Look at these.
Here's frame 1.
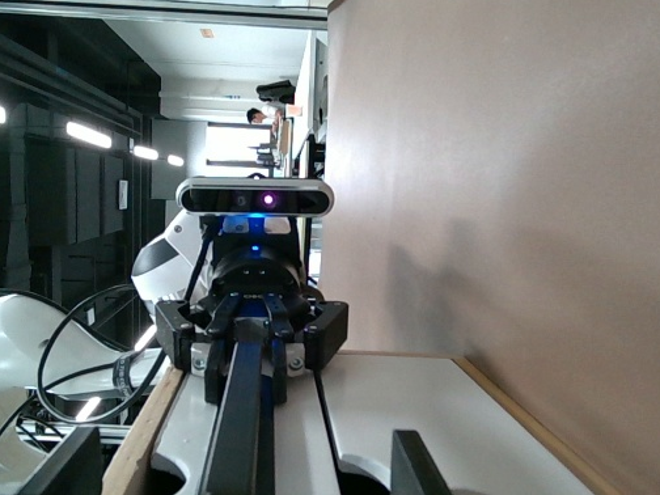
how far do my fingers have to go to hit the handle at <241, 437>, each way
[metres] 0.003 meters to the left, then 0.001 meters up, then 0.001 meters forward
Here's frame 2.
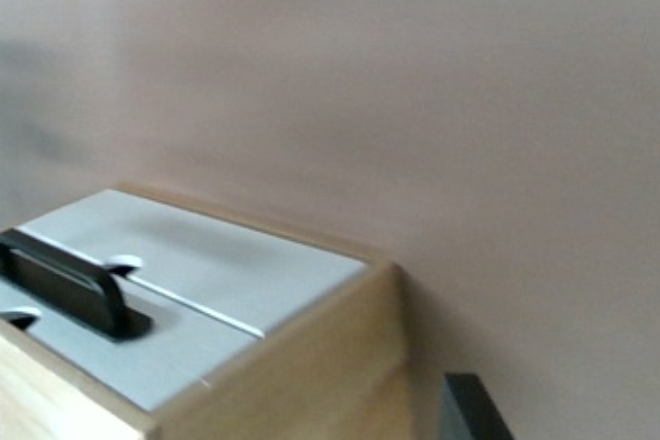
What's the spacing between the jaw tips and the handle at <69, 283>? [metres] 0.351 meters
